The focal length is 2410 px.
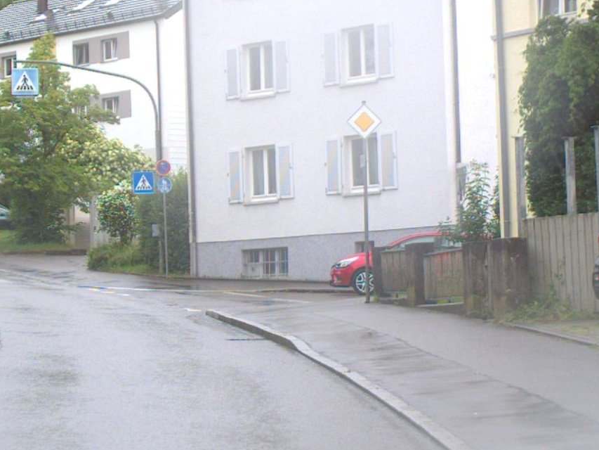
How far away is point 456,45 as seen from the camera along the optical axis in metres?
59.0

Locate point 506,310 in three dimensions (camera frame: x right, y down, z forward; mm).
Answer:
(2567, 1055, 30121)

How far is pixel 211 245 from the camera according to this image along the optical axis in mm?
65769

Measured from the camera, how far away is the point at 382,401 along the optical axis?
1947cm

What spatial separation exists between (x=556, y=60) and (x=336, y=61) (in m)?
27.9

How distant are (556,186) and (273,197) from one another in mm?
29364

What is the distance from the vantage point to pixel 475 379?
2072 centimetres

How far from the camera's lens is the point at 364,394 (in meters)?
20.0

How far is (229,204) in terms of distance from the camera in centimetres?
6498

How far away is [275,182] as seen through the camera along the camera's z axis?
210 feet

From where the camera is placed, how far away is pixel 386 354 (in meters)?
24.4

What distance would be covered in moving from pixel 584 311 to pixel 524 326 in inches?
42.3

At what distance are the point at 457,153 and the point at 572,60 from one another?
24.8 meters

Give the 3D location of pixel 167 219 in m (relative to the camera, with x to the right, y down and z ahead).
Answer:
(-3.75, -0.15, 68.29)

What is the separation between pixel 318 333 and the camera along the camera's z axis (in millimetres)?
28595

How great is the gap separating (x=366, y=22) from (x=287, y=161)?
459 cm

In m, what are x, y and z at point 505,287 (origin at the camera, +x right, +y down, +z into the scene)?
(2.64, 0.80, 31.04)
